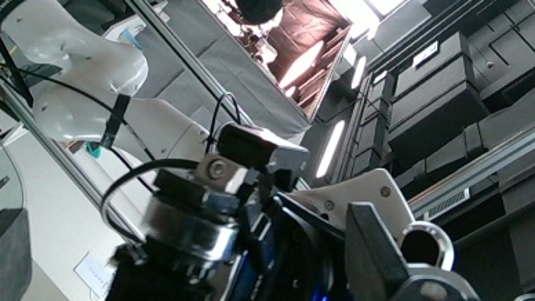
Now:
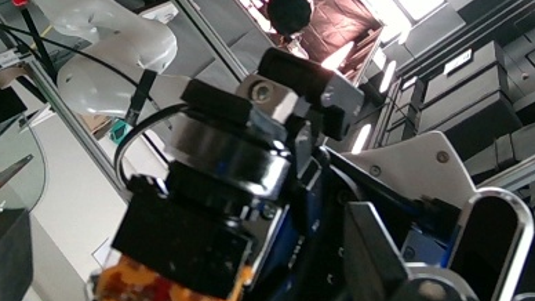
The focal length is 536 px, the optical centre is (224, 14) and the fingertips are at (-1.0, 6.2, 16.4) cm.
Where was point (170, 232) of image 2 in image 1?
[147, 291]
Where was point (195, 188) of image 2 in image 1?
[164, 257]
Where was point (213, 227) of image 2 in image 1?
[178, 287]
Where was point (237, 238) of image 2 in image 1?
[197, 294]
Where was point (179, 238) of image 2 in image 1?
[154, 296]
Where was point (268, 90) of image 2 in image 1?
[222, 166]
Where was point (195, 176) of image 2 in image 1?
[164, 248]
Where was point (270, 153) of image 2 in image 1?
[220, 227]
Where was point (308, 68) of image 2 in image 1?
[256, 142]
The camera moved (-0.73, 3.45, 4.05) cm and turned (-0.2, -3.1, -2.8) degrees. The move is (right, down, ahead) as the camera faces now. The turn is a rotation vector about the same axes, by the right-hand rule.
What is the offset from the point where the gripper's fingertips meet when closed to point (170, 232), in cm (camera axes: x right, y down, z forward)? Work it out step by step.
In image 1: (147, 291)
Lens distortion: small
With the camera's turn undone = (147, 291) rotated by (0.2, 3.1, 2.8) degrees = (163, 283)
Disparity in y = 283 - 232 = 51 px
Pixels from centre = 283 - 14 = 269 px
Depth = (focal length * move down - pixels from centre * move ahead) / disparity = (536 * 3.45 - 269 * 4.05) / 51 = (1849.2 - 1089.45) / 51 = 759.75 / 51 = 14.9 cm
Right of the camera = (x - centre x) * depth / focal length = (170 - 224) * 14.9 / 536 = -1.5 cm
Down from the camera = (y - centre y) * depth / focal length = (232 - 14) * 14.9 / 536 = 6.1 cm
From the fingertips = (right, down, depth) - fingertips = (-1.5, 6.1, 14.9) - (-1.0, 6.2, 16.4) = (-0.5, -0.1, -1.5) cm
Between the fingers? yes
